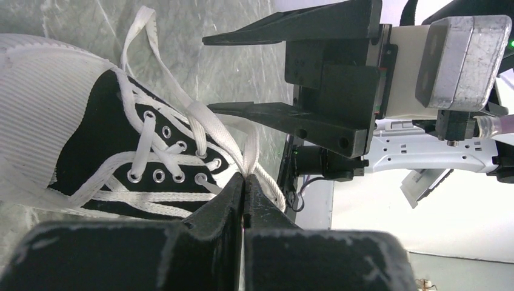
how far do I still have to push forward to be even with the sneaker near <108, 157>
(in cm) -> 0.5 centimeters
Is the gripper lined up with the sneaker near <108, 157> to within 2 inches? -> no
